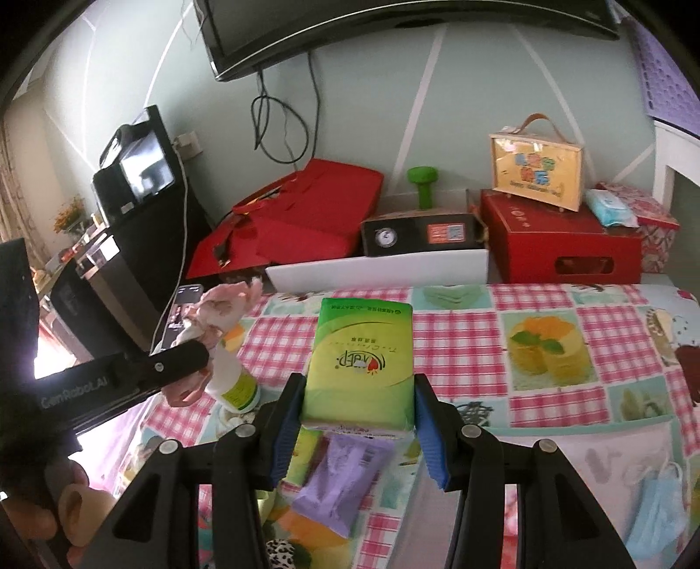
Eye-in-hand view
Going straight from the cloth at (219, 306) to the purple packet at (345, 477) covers 176 mm.
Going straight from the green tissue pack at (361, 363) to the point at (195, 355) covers 100 mm.
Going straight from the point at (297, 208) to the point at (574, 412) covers 521 mm.
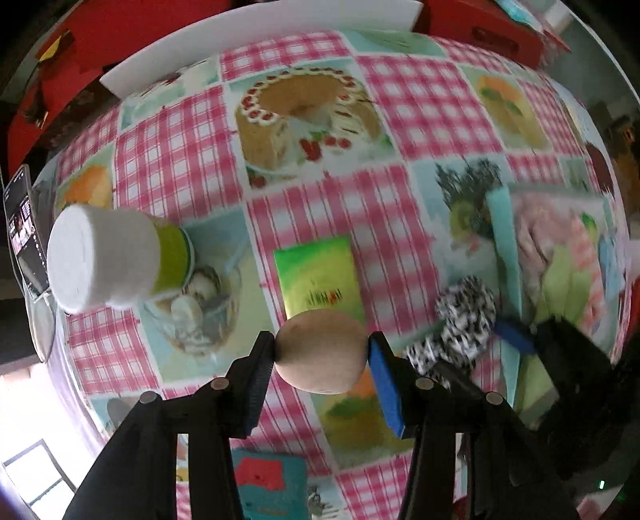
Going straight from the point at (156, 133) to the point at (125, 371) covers 195 mm.
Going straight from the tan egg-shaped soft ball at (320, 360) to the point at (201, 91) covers 218 mm.
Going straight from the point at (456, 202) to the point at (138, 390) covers 287 mm.
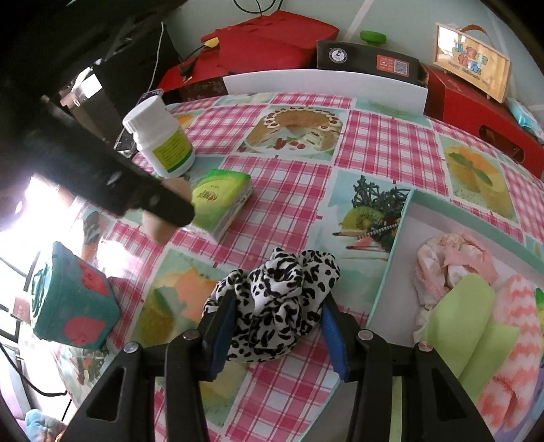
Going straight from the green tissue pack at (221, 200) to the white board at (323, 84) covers 301 mm.
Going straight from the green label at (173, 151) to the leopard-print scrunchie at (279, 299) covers 203 mm.
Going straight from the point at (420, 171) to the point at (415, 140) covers 58 mm.
